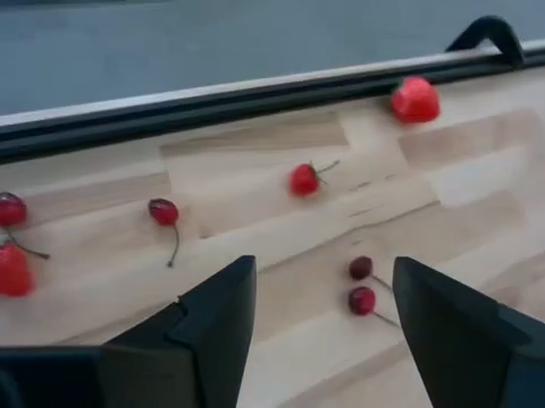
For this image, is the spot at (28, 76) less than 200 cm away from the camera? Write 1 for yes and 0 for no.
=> 1
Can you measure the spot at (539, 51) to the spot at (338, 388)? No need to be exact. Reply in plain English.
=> Roughly 50 cm in a straight line.
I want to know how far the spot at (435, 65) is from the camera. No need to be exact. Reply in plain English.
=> That's 41 cm.
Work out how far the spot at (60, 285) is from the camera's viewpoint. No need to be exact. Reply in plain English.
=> It's 26 cm away.
